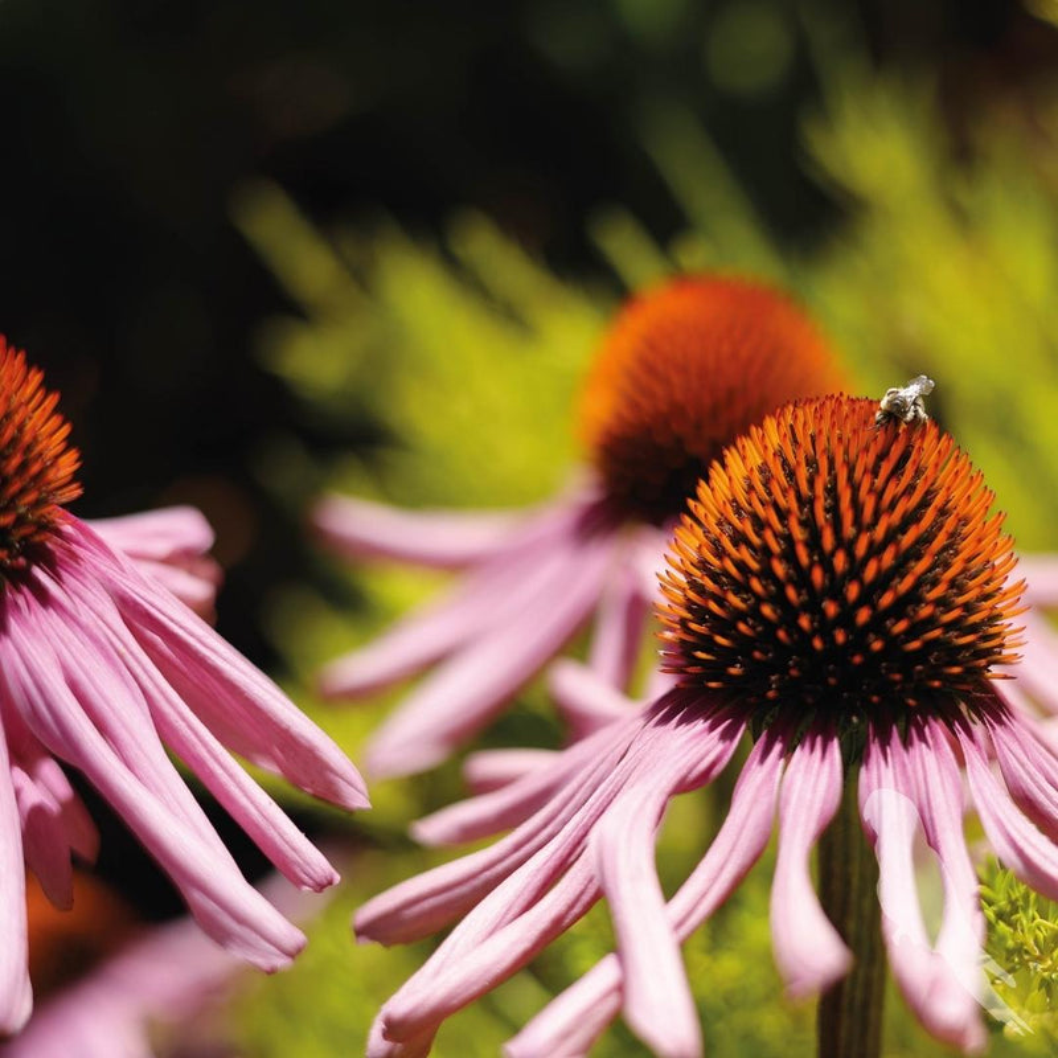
[request] For this image, determine the depth of the drooping petal @ (959, 895). (in metres)
[reply] 0.207 m
[request] I need the actual distance from the drooping petal @ (959, 895) to the brown spiky disc @ (839, 568), not the on-screen one. (in metres)
[reply] 0.040 m
[request] Which is at a greater distance from the camera, the spot at pixel (32, 811) or the echinacea flower @ (583, 530)?
[reply] the echinacea flower @ (583, 530)
[request] What's the 3D distance the spot at pixel (898, 714) to the echinacea flower @ (583, 530), in metres?
[reply] 0.129 m
[request] How far is the brown spiky disc @ (839, 568) from me, looking through this camera, in metres?
[reply] 0.236 m
[request] What's the camera's distance to the spot at pixel (898, 714), in metres?
[reply] 0.231 m
